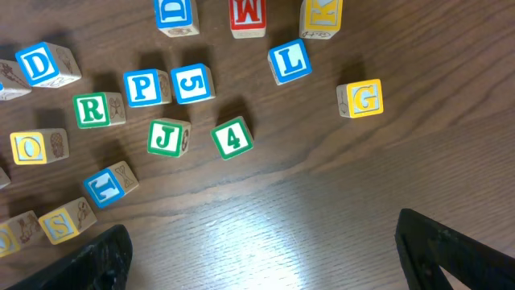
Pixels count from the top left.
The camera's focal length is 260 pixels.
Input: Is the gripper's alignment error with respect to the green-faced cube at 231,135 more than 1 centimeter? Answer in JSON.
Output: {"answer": true}
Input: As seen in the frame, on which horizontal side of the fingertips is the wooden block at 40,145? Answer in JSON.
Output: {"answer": "left"}
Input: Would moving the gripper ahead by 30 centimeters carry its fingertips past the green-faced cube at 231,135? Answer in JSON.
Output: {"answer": true}
